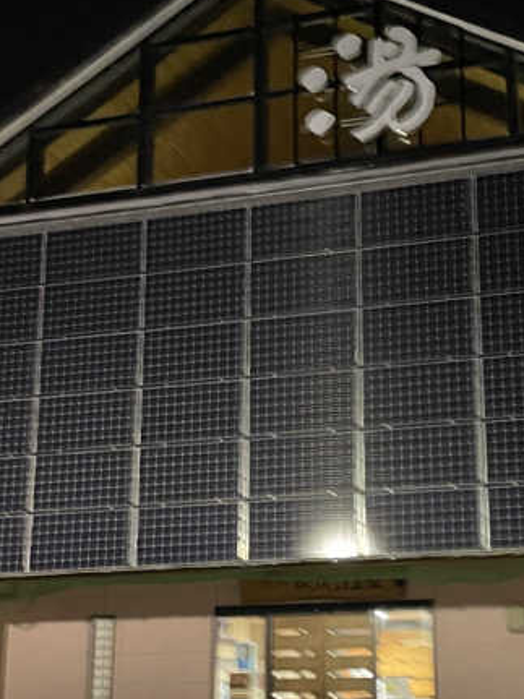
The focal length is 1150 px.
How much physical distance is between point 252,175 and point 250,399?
3.63 m

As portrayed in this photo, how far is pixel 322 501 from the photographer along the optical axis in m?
16.8

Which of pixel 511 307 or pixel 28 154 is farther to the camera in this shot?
pixel 28 154

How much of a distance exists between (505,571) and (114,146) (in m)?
9.80

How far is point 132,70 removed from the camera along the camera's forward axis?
2036 cm

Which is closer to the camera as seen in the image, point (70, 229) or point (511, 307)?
point (511, 307)

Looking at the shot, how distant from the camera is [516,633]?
1787 cm

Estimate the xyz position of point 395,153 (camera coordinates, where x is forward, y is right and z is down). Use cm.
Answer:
(1780, 207, -303)

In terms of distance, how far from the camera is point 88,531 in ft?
58.5

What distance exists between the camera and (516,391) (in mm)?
16159

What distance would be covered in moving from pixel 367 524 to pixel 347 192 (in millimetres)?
5228

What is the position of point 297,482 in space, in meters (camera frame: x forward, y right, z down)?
(16.96, 0.54, 1.98)

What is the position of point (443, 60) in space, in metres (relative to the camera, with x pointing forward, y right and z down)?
(18.13, 2.87, -4.54)

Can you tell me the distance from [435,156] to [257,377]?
14.2ft

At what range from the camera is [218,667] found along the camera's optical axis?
19559 mm

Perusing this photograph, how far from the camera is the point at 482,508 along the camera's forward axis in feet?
52.2

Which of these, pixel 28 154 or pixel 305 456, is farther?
pixel 28 154

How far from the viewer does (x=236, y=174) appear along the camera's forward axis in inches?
730

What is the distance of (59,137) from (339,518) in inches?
339

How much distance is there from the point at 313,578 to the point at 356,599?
3.92ft

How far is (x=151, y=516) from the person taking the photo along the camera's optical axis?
17.6 metres
